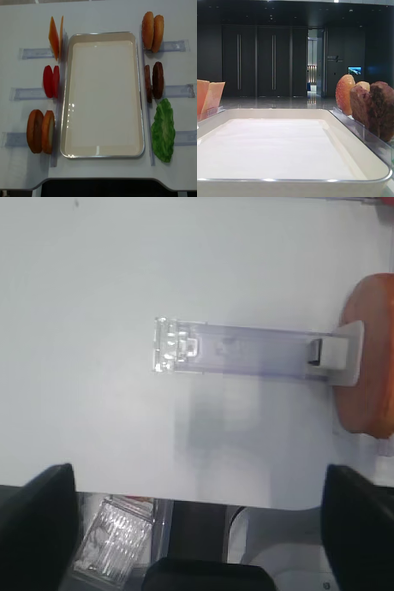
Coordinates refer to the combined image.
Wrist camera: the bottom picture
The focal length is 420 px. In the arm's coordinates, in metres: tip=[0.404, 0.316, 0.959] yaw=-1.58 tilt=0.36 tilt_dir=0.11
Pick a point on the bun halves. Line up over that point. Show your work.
Bun halves: pixel (384, 361)
Where the gripper would land: (207, 416)
Error right in the image ~ 0.091 m
Error up in the image ~ 0.037 m
Image right, in the arm's axes = (cos(yaw), sin(yaw)) = (cos(-1.58), sin(-1.58)) = (-0.009, -1.000)
Image up, in the arm's axes = (-sin(yaw), cos(yaw)) = (1.000, -0.009)
Move = error right * image right + error up * image up = 0.091 * (-0.009, -1.000) + 0.037 * (1.000, -0.009) = (0.036, -0.091) m
Target = tip + move = (0.404, 0.316) + (0.036, -0.091) = (0.440, 0.225) m
Length of the move = sqrt(0.036**2 + (-0.091)**2) = 0.098 m
Lined up before the move (within 0.02 m)? 0.098 >= 0.02, so no
